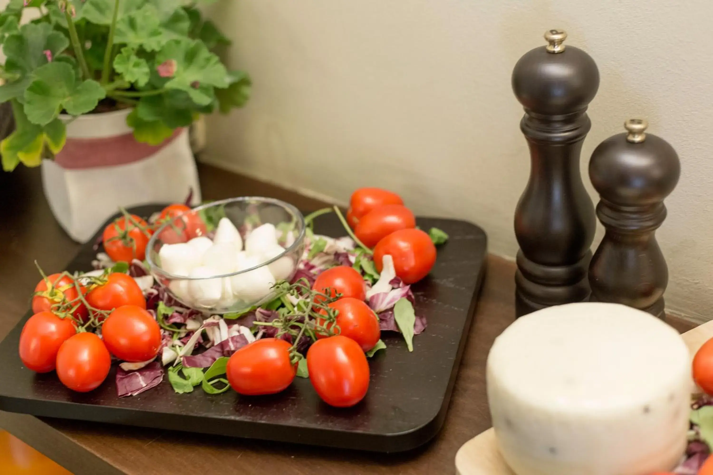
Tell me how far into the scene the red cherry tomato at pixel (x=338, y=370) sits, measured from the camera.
The depth is 74.4 centimetres.
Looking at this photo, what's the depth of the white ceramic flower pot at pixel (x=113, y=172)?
Roughly 99.1 centimetres from the viewpoint.
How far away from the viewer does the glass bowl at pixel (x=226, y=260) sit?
The camera is 85.1 centimetres from the glass bowl at pixel (x=226, y=260).
